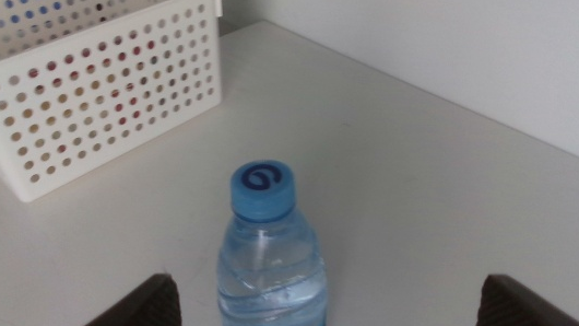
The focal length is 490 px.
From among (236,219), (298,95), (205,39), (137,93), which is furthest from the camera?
(298,95)

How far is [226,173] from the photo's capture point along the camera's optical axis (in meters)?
0.507

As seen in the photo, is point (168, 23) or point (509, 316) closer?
point (509, 316)

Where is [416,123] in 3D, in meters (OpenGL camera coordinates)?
(0.146, 0.046, -0.567)

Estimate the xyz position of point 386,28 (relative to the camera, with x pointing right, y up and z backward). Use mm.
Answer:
(117, 161, -600)

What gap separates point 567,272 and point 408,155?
18.8cm

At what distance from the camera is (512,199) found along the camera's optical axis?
1.507ft

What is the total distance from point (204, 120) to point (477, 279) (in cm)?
34.9

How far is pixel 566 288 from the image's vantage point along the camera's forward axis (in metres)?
0.379

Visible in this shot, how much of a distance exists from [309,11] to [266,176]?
499 mm

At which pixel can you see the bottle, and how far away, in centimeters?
(271, 274), 24.8 centimeters

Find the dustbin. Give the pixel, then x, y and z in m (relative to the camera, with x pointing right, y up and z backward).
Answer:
(86,78), at (-0.183, 0.076, -0.453)

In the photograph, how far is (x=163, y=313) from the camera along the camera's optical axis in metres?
0.106

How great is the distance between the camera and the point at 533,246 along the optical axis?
0.414m

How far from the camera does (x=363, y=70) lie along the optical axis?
2.213ft

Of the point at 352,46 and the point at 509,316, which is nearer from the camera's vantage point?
the point at 509,316

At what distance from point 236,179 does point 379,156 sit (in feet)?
1.017

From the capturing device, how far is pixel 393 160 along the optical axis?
514 mm

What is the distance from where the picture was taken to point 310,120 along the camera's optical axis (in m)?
0.579
